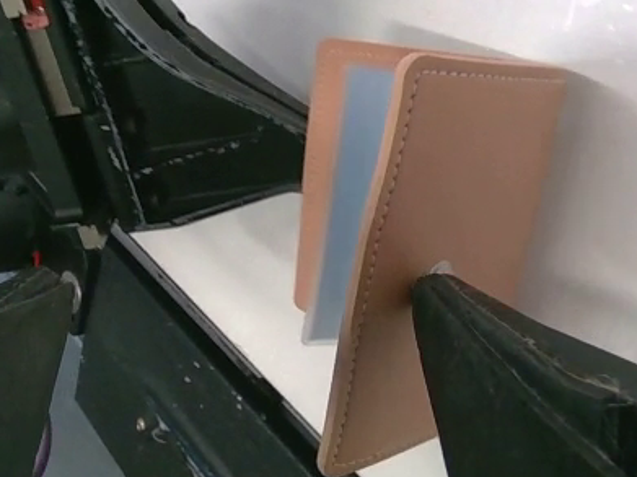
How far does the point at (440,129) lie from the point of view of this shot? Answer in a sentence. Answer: I'd say 14 centimetres.
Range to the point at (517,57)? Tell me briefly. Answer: Maybe 20 centimetres.
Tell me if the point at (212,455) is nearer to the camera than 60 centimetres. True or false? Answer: True
